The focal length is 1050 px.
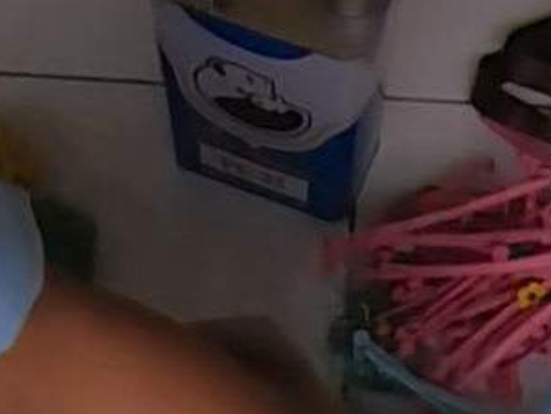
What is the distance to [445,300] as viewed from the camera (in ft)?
2.687

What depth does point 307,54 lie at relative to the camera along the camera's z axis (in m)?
0.717

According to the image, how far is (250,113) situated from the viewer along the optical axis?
80.5cm

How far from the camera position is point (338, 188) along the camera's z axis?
0.859m

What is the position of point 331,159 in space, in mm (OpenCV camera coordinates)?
(44, -37, 822)

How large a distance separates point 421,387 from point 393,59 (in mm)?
316

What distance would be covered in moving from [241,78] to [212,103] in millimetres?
57

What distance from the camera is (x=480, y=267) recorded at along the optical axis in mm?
801

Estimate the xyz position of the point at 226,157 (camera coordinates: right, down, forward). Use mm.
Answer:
(-40, -41, 879)

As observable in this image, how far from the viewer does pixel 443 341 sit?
834mm

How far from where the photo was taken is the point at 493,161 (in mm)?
926

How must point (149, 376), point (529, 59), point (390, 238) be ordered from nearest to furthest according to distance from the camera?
point (149, 376) < point (390, 238) < point (529, 59)

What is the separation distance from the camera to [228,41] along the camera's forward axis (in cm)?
74.1

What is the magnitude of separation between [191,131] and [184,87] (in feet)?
0.202

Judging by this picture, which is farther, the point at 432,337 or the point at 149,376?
the point at 432,337

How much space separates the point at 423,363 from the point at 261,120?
0.230m

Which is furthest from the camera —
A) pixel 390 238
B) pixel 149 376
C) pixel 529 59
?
pixel 529 59

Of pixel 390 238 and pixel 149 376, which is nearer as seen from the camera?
pixel 149 376

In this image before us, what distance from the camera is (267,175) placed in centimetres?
87.6

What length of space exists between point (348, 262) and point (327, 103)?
14.2cm

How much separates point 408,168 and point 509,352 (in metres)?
0.214

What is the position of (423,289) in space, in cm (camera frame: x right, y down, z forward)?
(11.6, 6.5, 82.4)

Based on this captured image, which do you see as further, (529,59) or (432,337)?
(529,59)
